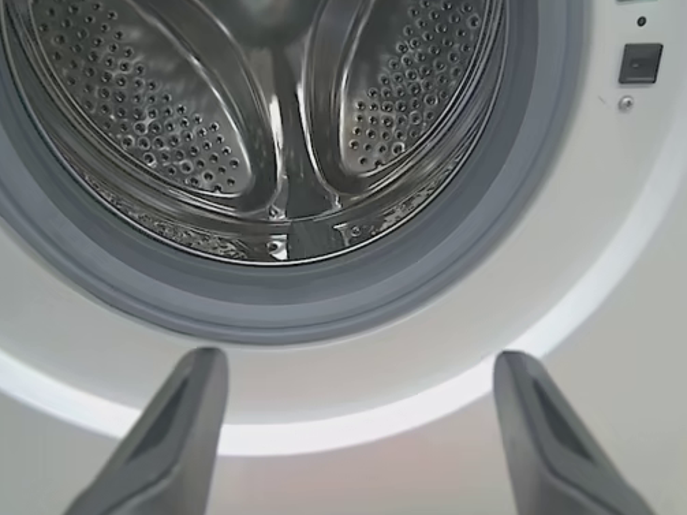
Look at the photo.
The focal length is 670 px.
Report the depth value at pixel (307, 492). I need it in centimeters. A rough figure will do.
45 centimeters
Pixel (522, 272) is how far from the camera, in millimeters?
410 millimeters
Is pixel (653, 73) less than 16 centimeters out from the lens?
Nope
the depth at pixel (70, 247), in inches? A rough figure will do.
15 inches
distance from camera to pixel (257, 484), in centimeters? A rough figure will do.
44 centimeters
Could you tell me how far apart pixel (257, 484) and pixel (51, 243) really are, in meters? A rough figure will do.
0.20 meters
